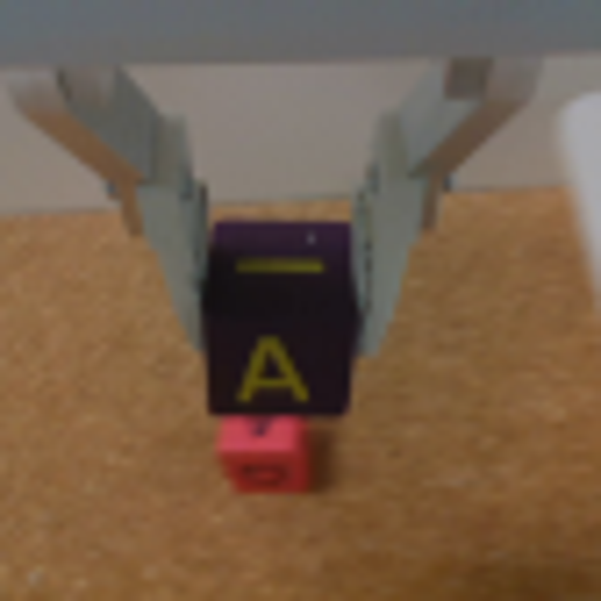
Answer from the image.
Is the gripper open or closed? It is partly open, with its fingers closed around an object.
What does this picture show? A two-fingered gripper has a dark block with yellow markings between its fingers, with a red block below it and a brown, cork-like surface in the background.
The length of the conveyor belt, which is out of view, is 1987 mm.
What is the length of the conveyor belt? 1987 mm
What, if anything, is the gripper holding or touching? A dark purple block
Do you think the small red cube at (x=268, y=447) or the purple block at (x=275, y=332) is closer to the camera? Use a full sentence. Measured from the camera, the closer of the small red cube at (x=268, y=447) and the purple block at (x=275, y=332) is the purple block.
